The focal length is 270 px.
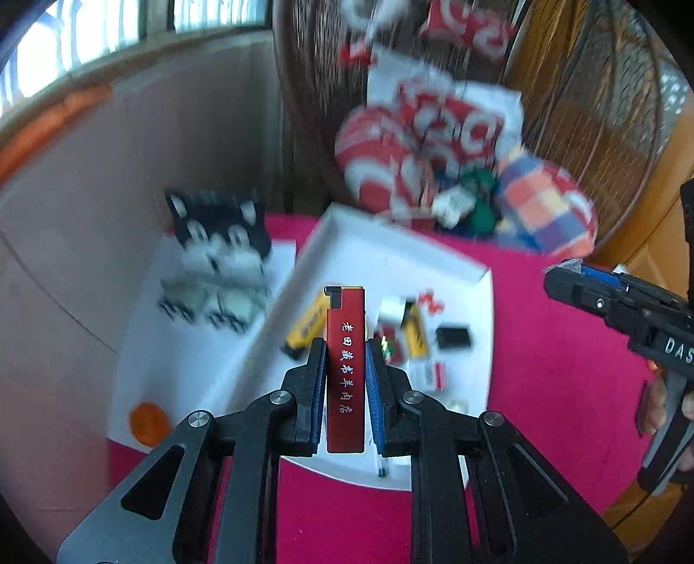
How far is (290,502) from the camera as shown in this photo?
19.7cm

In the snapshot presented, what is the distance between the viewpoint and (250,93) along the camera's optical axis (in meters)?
0.56

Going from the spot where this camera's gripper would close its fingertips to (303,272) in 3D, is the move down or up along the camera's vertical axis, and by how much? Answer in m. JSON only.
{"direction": "up", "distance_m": 0.049}

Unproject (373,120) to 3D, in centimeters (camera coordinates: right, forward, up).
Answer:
(6.3, 50.4, 35.8)

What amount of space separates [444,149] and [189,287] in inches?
28.89

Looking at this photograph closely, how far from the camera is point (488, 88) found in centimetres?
65.3

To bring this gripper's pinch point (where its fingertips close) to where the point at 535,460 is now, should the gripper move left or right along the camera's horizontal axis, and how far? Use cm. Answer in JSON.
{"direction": "right", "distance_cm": 5.0}

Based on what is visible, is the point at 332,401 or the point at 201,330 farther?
the point at 201,330

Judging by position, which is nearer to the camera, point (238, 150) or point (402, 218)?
point (402, 218)

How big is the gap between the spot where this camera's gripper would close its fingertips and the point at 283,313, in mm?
177

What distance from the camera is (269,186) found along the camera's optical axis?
3.209 ft

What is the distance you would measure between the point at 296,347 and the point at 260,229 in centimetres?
13.1

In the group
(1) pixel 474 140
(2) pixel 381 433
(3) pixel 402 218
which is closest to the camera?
(2) pixel 381 433

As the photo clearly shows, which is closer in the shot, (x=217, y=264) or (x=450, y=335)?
(x=217, y=264)

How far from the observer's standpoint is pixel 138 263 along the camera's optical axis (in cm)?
27.0

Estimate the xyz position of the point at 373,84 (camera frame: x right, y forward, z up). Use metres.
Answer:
(0.085, 0.611, 0.577)

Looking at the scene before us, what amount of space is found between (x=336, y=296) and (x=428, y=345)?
0.24 m

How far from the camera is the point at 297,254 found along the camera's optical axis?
1.191ft

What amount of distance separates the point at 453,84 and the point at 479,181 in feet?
1.39

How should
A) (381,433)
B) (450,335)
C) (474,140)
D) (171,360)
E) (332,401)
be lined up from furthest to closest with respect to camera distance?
(474,140)
(450,335)
(171,360)
(332,401)
(381,433)

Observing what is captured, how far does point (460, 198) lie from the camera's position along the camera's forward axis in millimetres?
479

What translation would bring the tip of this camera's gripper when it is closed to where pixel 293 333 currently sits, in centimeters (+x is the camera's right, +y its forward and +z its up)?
(-5.3, 14.5, -1.7)

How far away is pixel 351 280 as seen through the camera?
355mm

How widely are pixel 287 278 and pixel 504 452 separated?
0.27m

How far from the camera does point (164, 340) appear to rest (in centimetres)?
25.9

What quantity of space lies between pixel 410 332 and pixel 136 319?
1.135 ft

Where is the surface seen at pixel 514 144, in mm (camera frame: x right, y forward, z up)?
(568, 668, 466)
